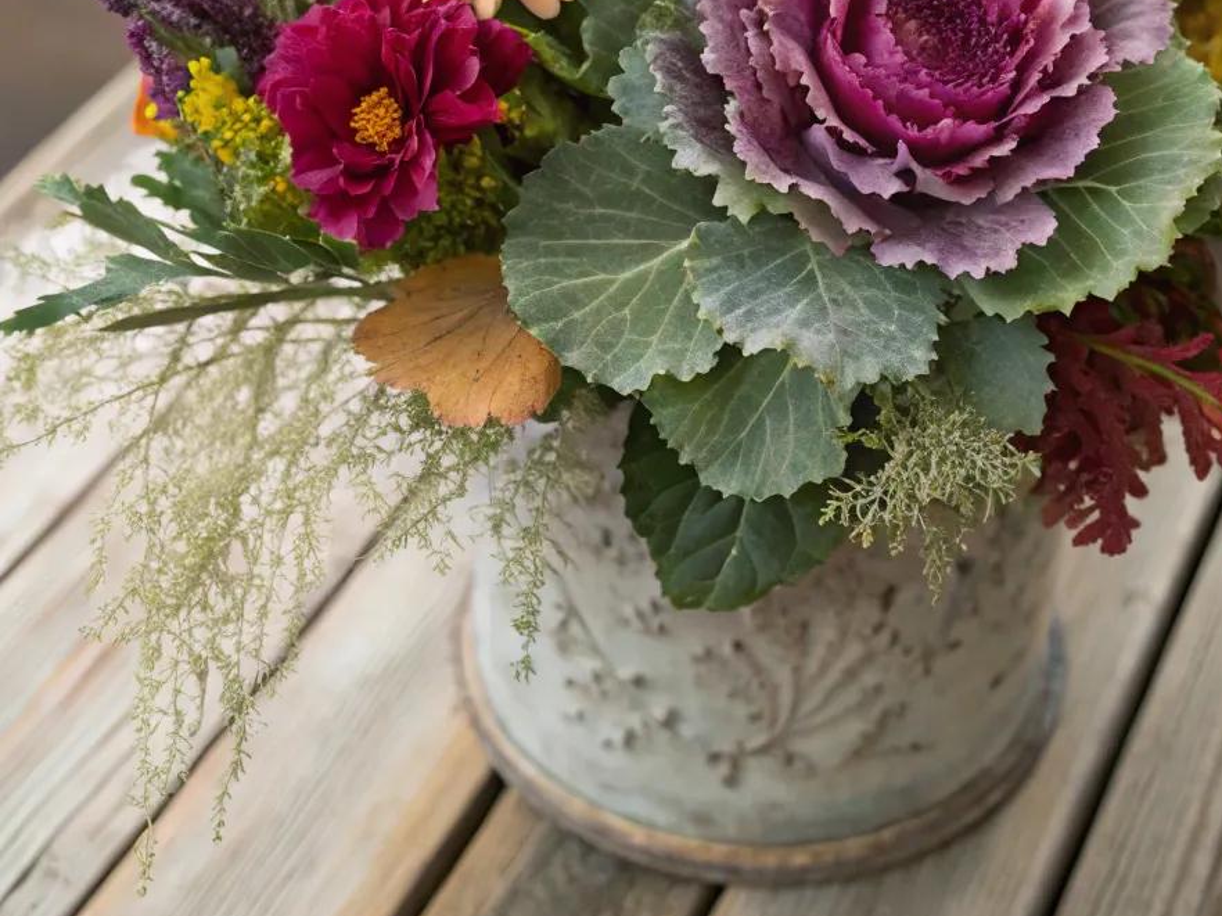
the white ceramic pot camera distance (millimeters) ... 1051
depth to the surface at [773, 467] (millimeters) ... 923
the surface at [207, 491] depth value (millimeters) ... 983
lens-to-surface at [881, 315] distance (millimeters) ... 915
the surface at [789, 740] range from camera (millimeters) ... 1066
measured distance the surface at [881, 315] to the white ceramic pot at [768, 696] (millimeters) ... 194
